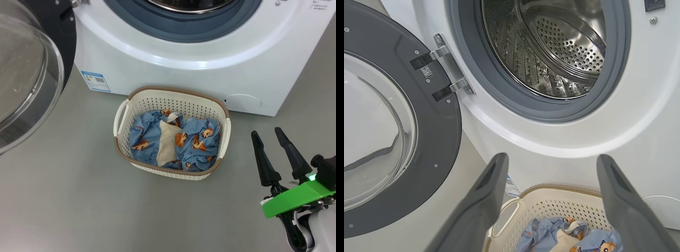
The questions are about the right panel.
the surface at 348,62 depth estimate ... 16.0 in.
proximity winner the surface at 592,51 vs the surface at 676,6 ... The surface at 676,6.
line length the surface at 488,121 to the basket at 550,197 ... 9.3 in.
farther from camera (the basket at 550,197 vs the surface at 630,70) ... The basket at 550,197.
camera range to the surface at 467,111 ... 22.3 in.
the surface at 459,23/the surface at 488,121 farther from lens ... The surface at 488,121.
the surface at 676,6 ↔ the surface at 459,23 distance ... 13.5 in.
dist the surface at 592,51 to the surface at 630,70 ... 14.3 in.
